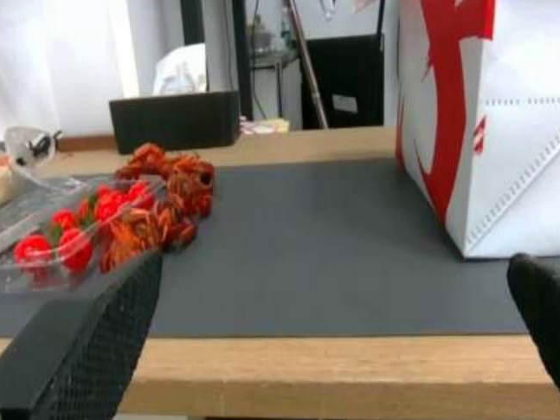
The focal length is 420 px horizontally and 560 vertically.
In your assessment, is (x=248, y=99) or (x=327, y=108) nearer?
(x=248, y=99)

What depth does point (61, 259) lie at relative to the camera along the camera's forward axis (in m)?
0.368

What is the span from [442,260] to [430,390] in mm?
138

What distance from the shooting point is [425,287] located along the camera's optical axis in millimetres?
322

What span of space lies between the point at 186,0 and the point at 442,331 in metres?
0.895

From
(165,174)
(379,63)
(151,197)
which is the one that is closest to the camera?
(151,197)

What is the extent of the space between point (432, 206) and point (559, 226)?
0.451 ft

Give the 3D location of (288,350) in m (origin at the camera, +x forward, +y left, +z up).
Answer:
(0.278, -0.006, -0.071)

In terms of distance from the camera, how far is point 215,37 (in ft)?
4.105

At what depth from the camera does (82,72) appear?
0.884 metres

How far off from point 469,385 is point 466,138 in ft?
0.536

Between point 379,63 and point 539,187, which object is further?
point 379,63

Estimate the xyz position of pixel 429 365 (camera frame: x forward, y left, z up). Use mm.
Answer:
(249, -92, -72)

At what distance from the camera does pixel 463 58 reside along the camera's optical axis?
13.13 inches

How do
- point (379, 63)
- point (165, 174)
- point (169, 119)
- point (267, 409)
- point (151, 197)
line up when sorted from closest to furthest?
point (267, 409) → point (151, 197) → point (165, 174) → point (169, 119) → point (379, 63)

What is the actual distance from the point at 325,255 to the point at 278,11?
107.05 inches

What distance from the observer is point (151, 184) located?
1.703 ft

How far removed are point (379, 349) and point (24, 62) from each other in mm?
959

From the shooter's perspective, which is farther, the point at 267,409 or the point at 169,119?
the point at 169,119

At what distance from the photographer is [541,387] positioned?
22.5 centimetres

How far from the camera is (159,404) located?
0.272 m

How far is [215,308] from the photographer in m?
0.329

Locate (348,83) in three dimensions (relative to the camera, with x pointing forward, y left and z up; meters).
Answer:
(2.829, -0.460, 0.629)
